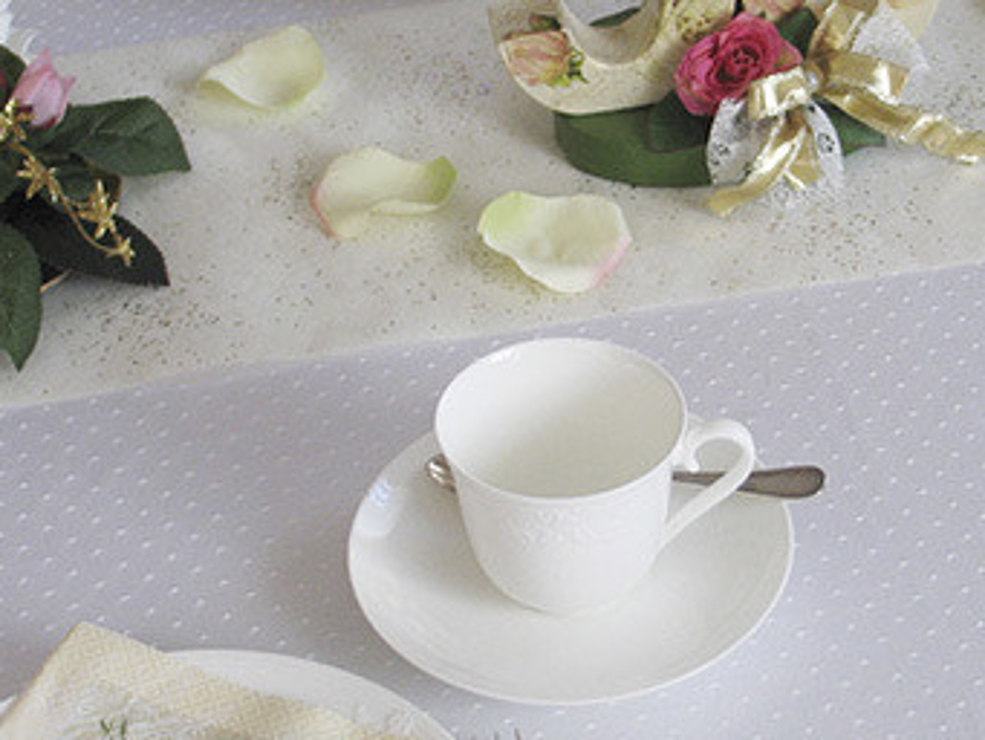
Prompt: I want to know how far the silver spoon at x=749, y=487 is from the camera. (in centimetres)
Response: around 100.5 cm

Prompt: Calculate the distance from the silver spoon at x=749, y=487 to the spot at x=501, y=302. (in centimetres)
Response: around 16.3 cm

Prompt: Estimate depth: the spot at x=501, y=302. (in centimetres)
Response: around 112.1 cm

